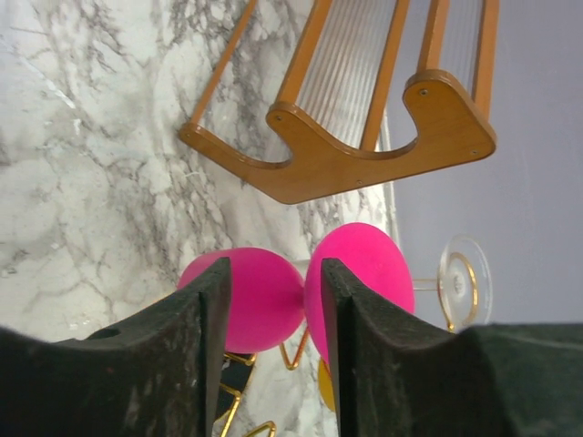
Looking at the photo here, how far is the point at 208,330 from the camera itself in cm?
10.6

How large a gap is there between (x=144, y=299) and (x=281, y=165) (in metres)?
0.223

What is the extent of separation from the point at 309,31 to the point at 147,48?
20.2 centimetres

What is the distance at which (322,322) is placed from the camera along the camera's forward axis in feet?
0.507

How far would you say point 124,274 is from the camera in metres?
0.390

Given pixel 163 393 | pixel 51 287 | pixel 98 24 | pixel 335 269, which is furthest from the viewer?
pixel 98 24

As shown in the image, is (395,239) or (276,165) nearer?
(276,165)

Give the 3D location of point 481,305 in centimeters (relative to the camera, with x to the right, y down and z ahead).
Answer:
(13.4, 6.1, 25.4)

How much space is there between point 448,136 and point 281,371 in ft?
1.239

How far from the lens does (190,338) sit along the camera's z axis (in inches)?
3.48

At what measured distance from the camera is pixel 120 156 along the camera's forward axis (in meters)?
0.402

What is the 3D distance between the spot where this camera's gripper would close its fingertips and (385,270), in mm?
65

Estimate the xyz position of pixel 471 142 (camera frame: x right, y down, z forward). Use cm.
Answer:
(15.4, -6.7, 30.9)

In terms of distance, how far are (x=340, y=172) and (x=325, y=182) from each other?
0.034 metres

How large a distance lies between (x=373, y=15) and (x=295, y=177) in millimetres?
517

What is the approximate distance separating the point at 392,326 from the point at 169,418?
5.1cm

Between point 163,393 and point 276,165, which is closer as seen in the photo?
point 163,393

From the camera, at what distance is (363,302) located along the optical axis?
3.74 inches

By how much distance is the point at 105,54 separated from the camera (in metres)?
0.404

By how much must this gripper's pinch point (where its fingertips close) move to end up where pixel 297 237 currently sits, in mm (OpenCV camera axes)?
(13, 8, 403)

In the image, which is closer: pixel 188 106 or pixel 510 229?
pixel 188 106

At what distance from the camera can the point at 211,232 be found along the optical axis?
1.518ft

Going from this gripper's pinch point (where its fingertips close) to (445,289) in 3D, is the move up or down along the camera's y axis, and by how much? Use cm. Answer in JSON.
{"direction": "down", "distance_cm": 2.8}

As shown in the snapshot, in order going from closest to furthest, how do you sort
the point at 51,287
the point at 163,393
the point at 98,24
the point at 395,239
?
the point at 163,393
the point at 51,287
the point at 98,24
the point at 395,239

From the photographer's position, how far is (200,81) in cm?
47.9

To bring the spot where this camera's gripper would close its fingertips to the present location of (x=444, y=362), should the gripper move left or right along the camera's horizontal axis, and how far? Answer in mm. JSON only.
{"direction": "right", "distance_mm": 26}

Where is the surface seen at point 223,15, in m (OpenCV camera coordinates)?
(-0.101, -0.297, 0.515)
